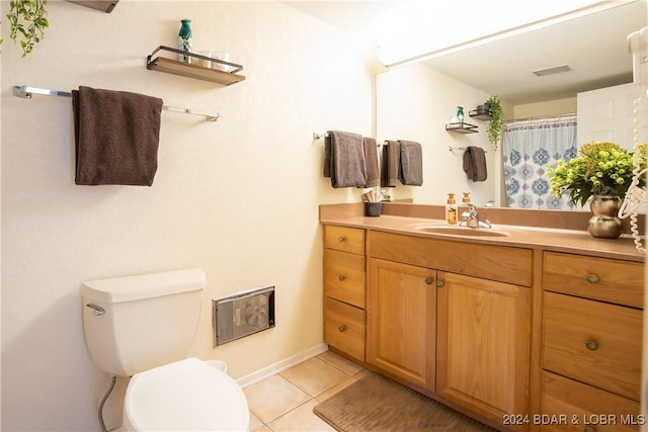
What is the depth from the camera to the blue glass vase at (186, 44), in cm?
157.9
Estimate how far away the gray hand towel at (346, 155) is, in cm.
219.3
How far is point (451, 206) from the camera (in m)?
2.119
